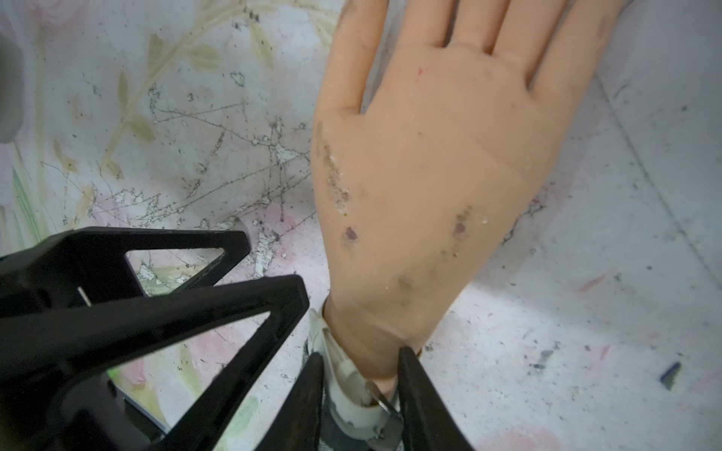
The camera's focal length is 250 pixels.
Gripper needs to face the watch at 351,406. What's the shift across and up/down?
Left by 0.3 cm; down by 0.5 cm

